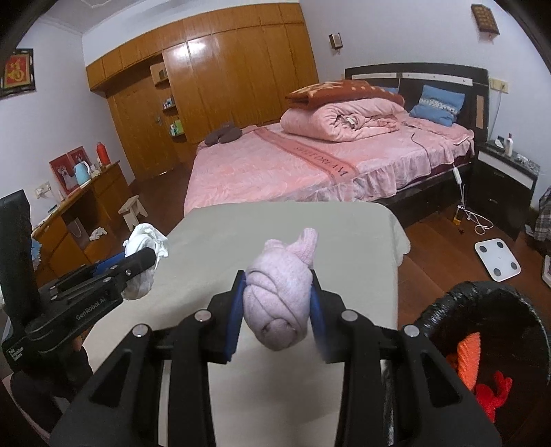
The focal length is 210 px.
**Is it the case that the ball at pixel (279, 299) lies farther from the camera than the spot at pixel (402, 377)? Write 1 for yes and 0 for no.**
1

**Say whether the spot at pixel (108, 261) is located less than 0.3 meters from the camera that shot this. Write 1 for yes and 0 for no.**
1

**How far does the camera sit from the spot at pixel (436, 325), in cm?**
18.0 centimeters from the camera.

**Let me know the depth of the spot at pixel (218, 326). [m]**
Somewhere near 0.074 meters.

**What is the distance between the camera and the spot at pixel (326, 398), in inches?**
It's 7.0 inches away.

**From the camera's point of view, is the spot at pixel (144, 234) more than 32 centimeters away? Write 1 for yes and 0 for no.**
0

